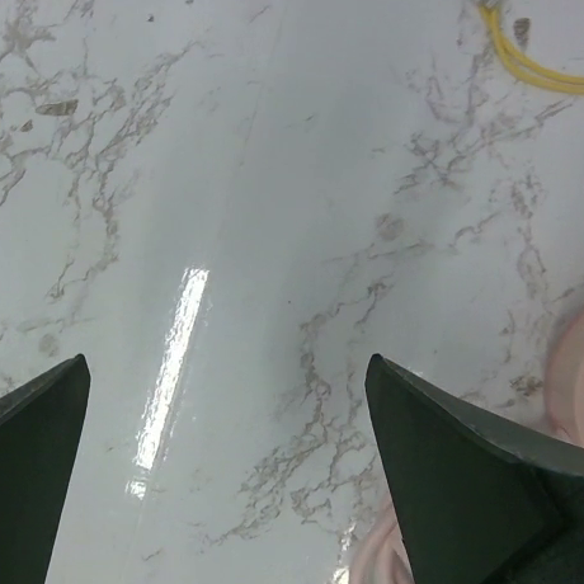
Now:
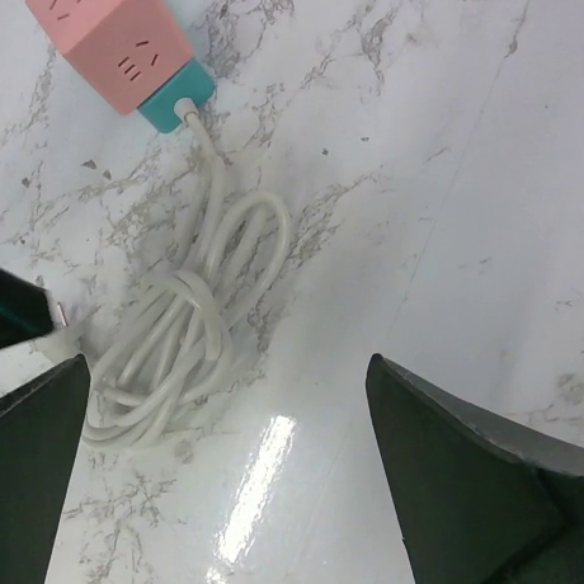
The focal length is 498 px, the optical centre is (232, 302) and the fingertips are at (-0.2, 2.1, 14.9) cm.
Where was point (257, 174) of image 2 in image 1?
[83, 48]
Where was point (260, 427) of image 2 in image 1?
[122, 308]
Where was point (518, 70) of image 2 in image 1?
out of view
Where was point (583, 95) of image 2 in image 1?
out of view
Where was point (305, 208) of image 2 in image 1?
[137, 82]
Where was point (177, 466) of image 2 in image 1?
[43, 361]
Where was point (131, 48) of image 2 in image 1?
out of view
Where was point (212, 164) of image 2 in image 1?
[33, 41]
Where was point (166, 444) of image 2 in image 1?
[30, 342]
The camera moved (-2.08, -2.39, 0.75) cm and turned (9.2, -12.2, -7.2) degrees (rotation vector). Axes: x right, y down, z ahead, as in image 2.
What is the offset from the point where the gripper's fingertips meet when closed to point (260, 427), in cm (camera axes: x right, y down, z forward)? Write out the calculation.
In image 1: (122, 308)
Lens distortion: small
Without the rotation = (122, 308) rotated by (-9.2, 12.2, 7.2) degrees = (224, 381)
Shift in y = 381 - 427 = -46 px
Pixels from centre = 381 - 302 = 79 px
Depth = (focal length * move down - pixels from centre * move ahead) / shift = (498 * (-2.39) - 79 * 0.75) / (-46) = (-1190.22 - 59.25) / (-46) = -1249.47 / (-46) = 27.2 cm
Right of the camera = (x - centre x) * depth / focal length = (260 - 232) * 27.2 / 498 = 1.5 cm
Down from the camera = (y - centre y) * depth / focal length = (427 - 302) * 27.2 / 498 = 6.8 cm
Offset = (right, down, depth) - fingertips = (1.5, 6.8, 27.2) - (-0.2, 2.1, 14.9) = (1.7, 4.7, 12.3) cm
Between the fingers? no
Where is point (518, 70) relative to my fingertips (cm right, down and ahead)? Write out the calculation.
In image 1: out of view, so can't triangulate
Estimated depth ≈ 24.8 cm
Right of the camera ≈ 14.4 cm
Down from the camera ≈ -11.7 cm
Offset = (right, down, depth) - fingertips = (14.4, -11.7, 24.8) - (-0.2, 2.1, 14.9) = (14.6, -13.8, 9.9) cm
Between the fingers? no
